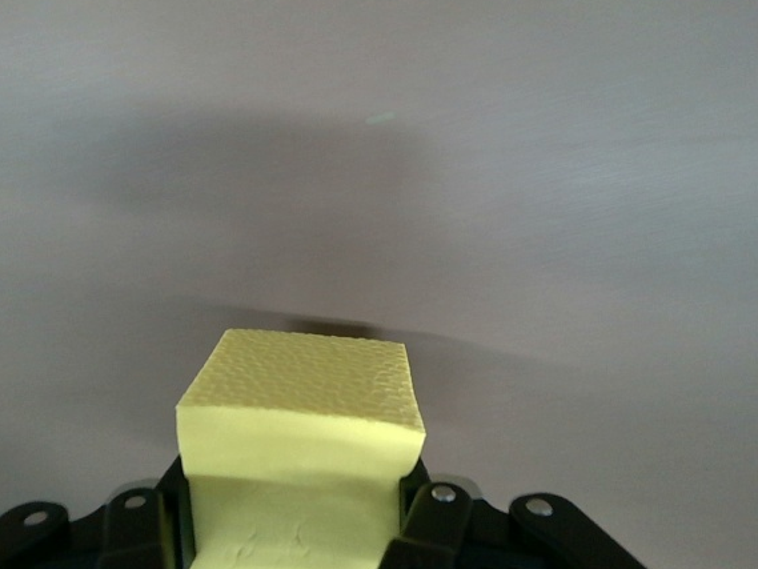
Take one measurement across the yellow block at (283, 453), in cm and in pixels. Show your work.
True size: about 5.4 cm
Edges: (180, 453), (418, 453)
Size in pixels = 418 - 180 = 238 px
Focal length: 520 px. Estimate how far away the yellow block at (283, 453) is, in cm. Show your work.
Depth = focal length * true size / size in pixels = 520 * 5.4 / 238 = 11.8 cm
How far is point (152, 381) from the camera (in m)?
0.212
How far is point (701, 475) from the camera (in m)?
0.197
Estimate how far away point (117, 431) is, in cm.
21.8
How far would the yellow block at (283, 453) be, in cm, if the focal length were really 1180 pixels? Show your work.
Depth = focal length * true size / size in pixels = 1180 * 5.4 / 238 = 26.8 cm
